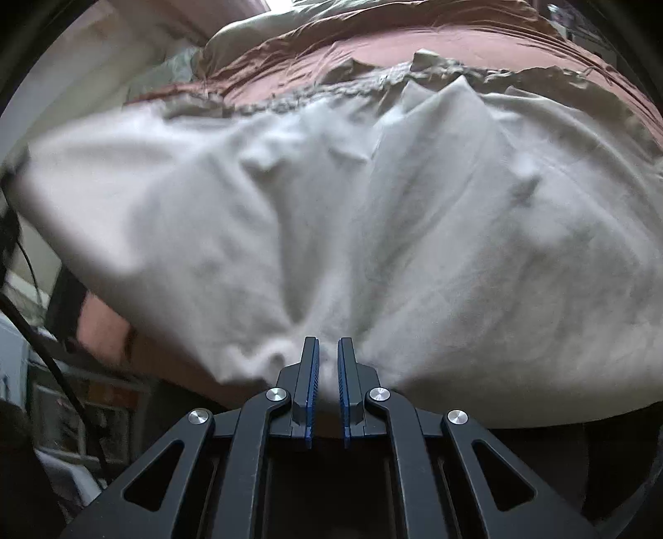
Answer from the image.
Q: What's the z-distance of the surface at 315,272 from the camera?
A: 15.3 centimeters from the camera.
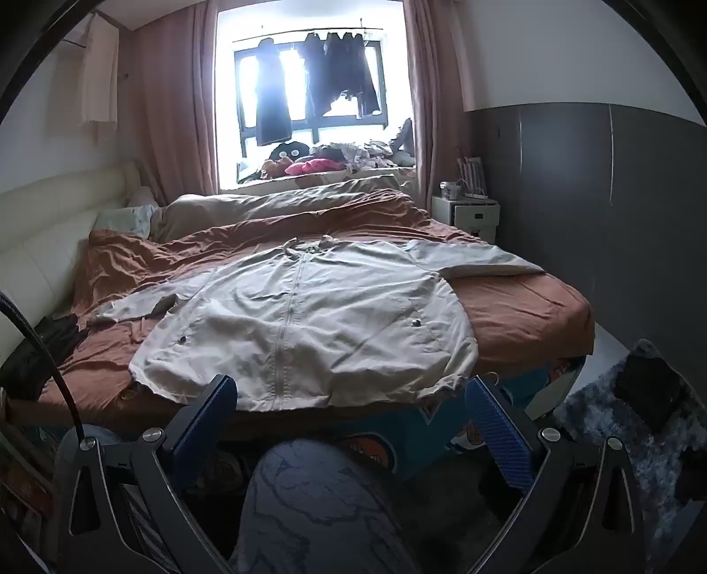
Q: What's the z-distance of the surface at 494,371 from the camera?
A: 41.3 centimeters from the camera.
